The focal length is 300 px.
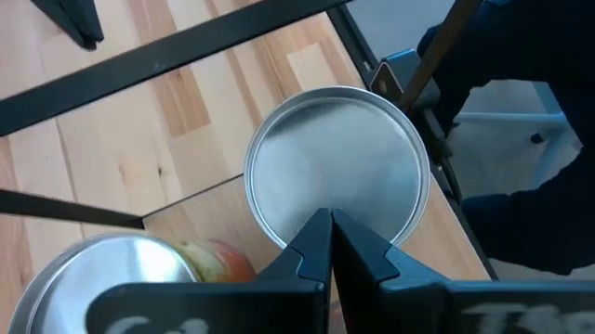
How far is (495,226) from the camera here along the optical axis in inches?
22.06

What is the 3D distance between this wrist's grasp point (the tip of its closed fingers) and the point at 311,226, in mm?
22

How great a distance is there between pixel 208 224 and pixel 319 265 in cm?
14.9

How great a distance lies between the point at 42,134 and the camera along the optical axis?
26.9 centimetres

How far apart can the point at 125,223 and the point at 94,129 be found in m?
0.132

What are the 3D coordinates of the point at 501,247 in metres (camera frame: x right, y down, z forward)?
(0.372, 0.143, 0.553)

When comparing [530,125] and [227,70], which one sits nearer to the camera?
[227,70]

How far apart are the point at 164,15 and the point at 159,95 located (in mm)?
86

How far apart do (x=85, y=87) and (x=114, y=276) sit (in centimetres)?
6.3

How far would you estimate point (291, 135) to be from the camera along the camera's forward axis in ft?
0.446

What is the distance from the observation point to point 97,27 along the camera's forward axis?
0.155 meters

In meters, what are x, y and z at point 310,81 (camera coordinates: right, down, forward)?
(0.009, -0.080, 0.269)

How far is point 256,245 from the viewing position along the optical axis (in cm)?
19.3

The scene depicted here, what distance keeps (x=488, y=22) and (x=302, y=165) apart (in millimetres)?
576

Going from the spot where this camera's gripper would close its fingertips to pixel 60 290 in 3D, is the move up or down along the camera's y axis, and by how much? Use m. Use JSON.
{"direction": "down", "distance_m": 0.022}

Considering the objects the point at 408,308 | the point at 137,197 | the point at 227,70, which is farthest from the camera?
the point at 227,70

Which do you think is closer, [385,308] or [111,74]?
[385,308]

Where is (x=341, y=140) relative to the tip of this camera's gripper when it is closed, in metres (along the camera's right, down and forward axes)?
(0.008, -0.032, 0.025)

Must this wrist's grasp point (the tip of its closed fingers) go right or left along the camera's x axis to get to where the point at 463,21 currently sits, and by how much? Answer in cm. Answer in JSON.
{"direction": "right", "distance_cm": 6.2}

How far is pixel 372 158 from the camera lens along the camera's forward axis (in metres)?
0.136

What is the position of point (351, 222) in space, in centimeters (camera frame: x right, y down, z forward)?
(1.6, 1.6, 9.3)

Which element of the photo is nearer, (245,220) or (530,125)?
(245,220)

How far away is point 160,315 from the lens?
1.44 inches

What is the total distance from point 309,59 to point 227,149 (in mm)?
110

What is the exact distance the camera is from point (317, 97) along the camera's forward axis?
134 mm

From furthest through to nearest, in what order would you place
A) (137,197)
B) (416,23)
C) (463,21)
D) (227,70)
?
1. (416,23)
2. (227,70)
3. (137,197)
4. (463,21)

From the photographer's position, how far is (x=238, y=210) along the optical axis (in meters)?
0.199
